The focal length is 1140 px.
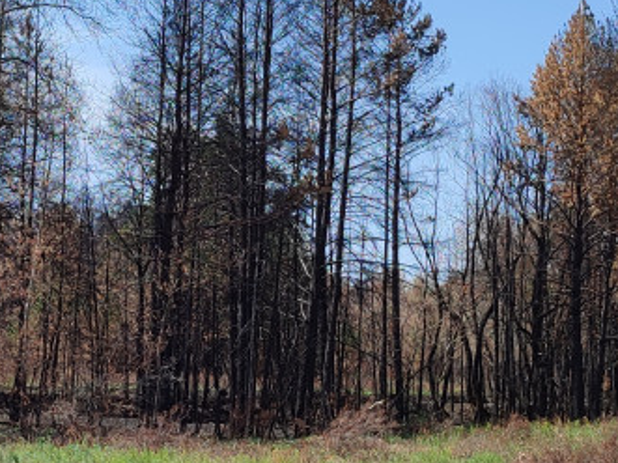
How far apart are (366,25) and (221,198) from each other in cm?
571

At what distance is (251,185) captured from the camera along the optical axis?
29.9m

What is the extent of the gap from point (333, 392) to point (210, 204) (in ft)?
20.5

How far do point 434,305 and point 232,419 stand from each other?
24570 millimetres

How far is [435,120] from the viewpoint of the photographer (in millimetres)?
32209

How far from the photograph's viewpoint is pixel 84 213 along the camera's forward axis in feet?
131

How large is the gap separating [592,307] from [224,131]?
45.4 ft

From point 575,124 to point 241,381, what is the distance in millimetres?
12181

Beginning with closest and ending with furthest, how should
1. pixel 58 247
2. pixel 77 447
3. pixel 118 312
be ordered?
pixel 77 447
pixel 58 247
pixel 118 312

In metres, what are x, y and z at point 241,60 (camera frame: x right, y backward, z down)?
(-1.76, -29.10, -4.35)

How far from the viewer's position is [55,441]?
1948cm

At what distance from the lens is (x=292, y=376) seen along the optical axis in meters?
31.3

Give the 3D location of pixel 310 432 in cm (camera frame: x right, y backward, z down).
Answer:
(-4, -2626, 454)

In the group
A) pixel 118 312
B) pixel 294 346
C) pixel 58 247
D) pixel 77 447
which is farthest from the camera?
pixel 118 312

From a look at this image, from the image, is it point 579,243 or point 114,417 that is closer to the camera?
point 114,417

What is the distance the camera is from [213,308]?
3432 cm

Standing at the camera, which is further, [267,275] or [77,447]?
[267,275]

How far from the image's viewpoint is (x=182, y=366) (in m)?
28.7

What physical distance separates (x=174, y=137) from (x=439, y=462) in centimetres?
1625

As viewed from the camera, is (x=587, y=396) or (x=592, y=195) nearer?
(x=592, y=195)

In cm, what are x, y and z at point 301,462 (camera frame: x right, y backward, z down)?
(-15, -1602, 318)

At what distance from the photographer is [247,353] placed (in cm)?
2980

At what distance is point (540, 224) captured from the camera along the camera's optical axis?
120 feet
